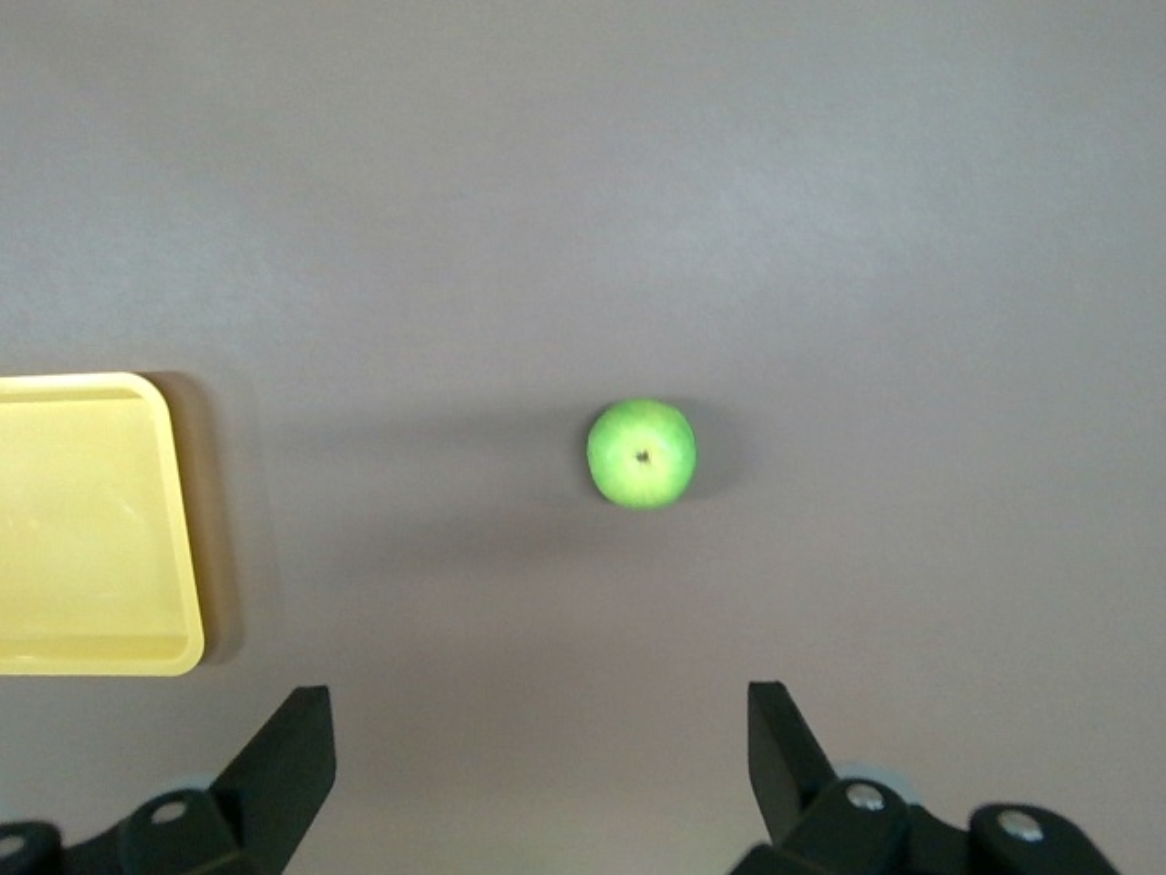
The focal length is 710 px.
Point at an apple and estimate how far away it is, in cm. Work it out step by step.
Pixel: (642, 442)
Endpoints: (587, 453), (696, 453)
Apparent size = 696 − 587 = 109 px
Physical size ≈ 7.7 cm
Depth = focal length × physical size / apparent size = 710 × 7.7 / 109 = 50.2 cm
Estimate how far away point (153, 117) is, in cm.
54.8
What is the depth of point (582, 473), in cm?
56.0
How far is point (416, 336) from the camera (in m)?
0.555
